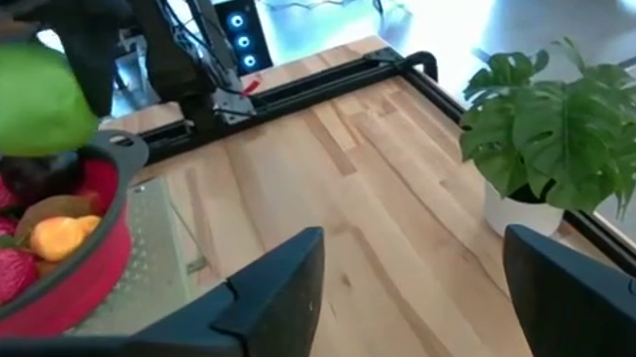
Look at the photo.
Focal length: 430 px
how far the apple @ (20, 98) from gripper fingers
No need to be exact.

28 cm

